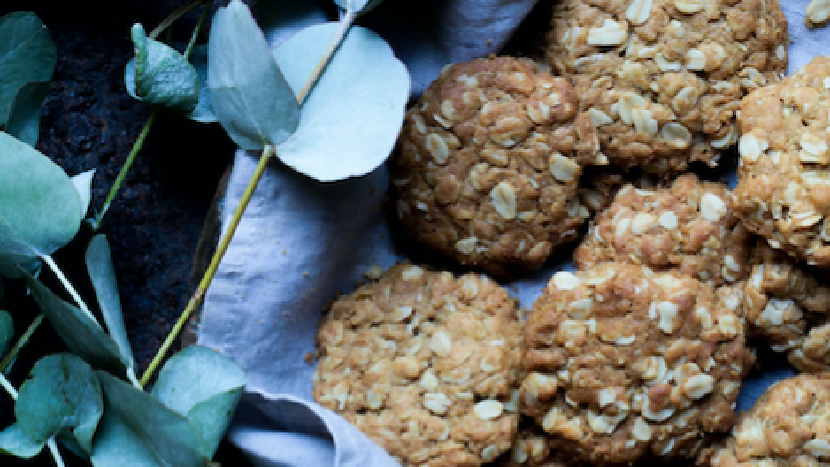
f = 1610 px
The round eucalyptus leaf at x=344, y=103 lies at roughly 0.467 metres from the camera.
From the viewpoint of this photo, the oatmeal cookie at x=666, y=48 is 0.491 metres away.
In the real scene, the round eucalyptus leaf at x=344, y=103 and the oatmeal cookie at x=666, y=48 are separated by 0.100 metres, point to point.
The range from the camera to the point at x=475, y=234 is 0.493 metres.
The distance from the camera to the point at x=261, y=112 is 0.458 metres.
